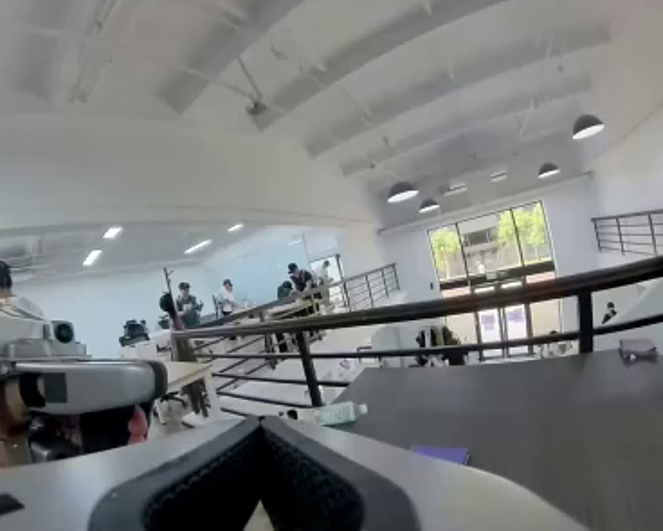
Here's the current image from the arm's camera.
quick q: the point at (132, 108) farther from cam than the point at (382, 162)?
A) No
B) Yes

A

Is it more than 2.2 m from the camera to the point at (334, 99)?
A) Yes
B) No

A

How far away from the viewer does the point at (379, 161) sit?
A) 2.60 m
B) 5.49 m

B

How far apart, point to point, are the point at (382, 162) and the point at (496, 189)?
A) 10.00 m
B) 18.56 m
C) 5.39 m
D) 2.90 m

D

Give me the difference in range between the point at (496, 189) and the point at (384, 393), the first being farther.
A) 8.95 m
B) 5.17 m

B

From where this photo was taken, how far away is the point at (51, 148)?
A) 0.66 m
B) 1.40 m
C) 0.96 m
D) 2.06 m

B

